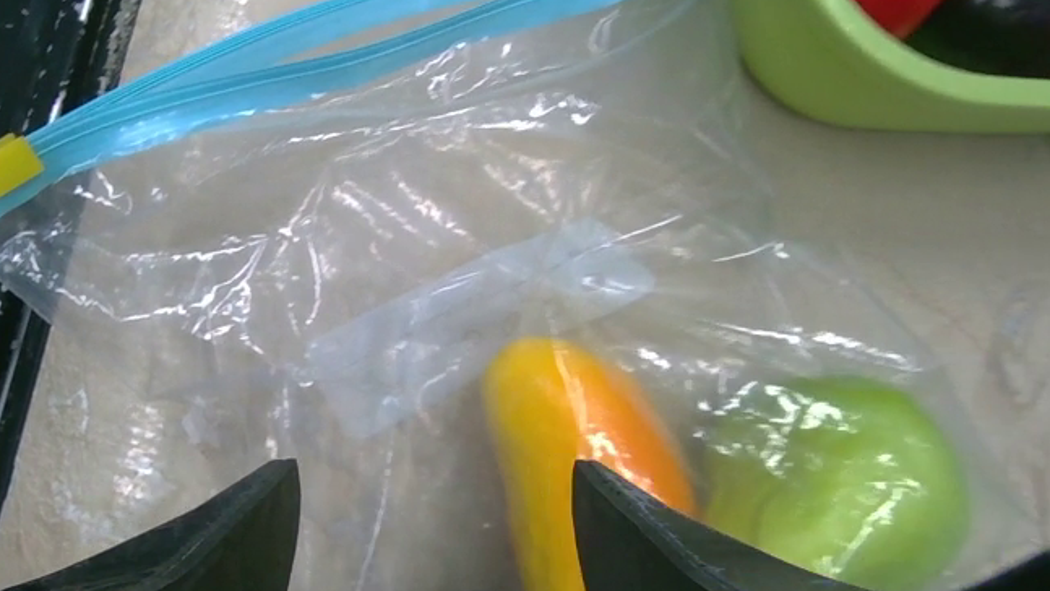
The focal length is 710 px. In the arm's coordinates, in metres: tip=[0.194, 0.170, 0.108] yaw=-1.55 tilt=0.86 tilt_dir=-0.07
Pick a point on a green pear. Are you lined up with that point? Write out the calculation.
Green pear: pixel (831, 458)
Going straight down, the gripper lands at: (406, 434)
Offset right in the picture ≈ 0.116 m
Offset up in the picture ≈ -0.004 m
Picture right, in the arm's axes = (cos(yaw), sin(yaw)) = (cos(-1.55), sin(-1.55)) = (0.021, -1.000)
Picture up, in the arm's axes = (-sin(yaw), cos(yaw)) = (1.000, 0.021)
Move = offset right × picture right + offset up × picture up = 0.116 × (0.021, -1.000) + (-0.004) × (1.000, 0.021) = (-0.002, -0.116) m
New position = tip + move = (0.194, 0.170) + (-0.002, -0.116) = (0.192, 0.054) m
Distance to move = √((-0.002)² + (-0.116)²) = 0.116 m
Lined up (within 0.02 m)? 0.116 ≥ 0.02, so no
